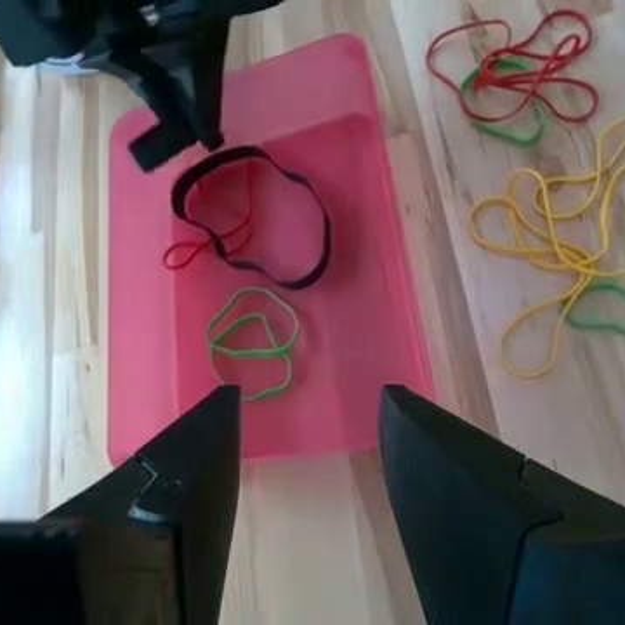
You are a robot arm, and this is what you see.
How far does the arm still need to advance before the fingertips are even with the translucent pink bin at [297, 98]? Answer in cm. Leave out the unit. -> 33.2
